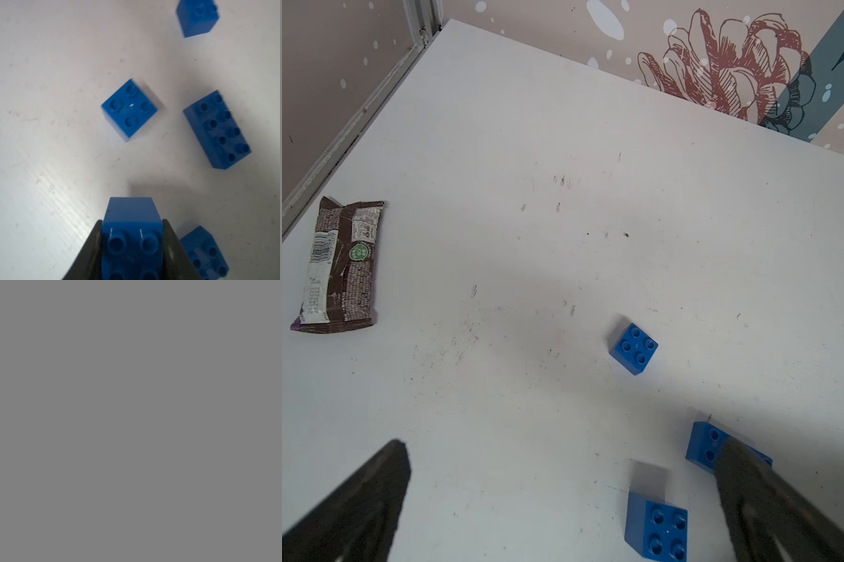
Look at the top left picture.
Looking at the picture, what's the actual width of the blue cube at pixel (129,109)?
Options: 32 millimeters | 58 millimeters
32 millimeters
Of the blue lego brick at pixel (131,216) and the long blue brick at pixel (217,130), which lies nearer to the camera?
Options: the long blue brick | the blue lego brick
the blue lego brick
